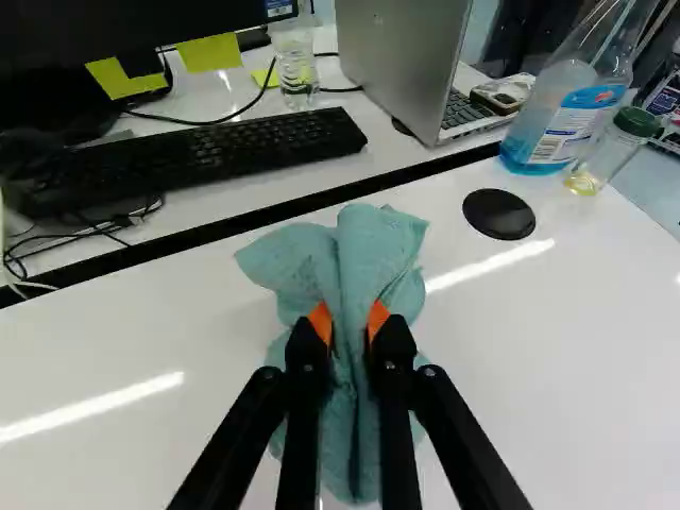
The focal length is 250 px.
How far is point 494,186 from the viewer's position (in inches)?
13.95

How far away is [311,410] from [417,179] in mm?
354

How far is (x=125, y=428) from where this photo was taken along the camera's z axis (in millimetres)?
202

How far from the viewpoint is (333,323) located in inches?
5.38

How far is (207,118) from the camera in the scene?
1.426ft

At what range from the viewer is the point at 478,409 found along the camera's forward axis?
0.690 ft

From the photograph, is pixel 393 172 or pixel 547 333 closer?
pixel 547 333

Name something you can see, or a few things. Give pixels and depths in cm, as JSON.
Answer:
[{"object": "spray bottle", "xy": [570, 111], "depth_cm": 28.6}, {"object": "small jar", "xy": [611, 154], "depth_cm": 29.9}, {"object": "green towel", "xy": [366, 256], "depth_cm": 14.9}, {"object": "keyboard", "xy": [213, 150], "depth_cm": 34.0}, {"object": "laptop", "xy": [409, 64], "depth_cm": 34.4}]

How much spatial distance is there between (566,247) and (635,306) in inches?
3.48

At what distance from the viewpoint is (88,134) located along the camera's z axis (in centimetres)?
39.1

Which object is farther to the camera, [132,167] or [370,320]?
[132,167]

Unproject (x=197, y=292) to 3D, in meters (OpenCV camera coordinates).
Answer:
(-0.162, 0.030, 0.268)

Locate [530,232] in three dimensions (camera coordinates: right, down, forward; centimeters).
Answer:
(22.4, -4.0, 31.1)

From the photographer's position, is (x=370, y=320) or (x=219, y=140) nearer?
(x=370, y=320)

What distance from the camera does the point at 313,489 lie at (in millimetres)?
80

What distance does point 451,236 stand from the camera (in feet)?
1.010

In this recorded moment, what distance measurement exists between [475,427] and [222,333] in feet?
0.744

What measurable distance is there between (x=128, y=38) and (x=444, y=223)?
0.407 m
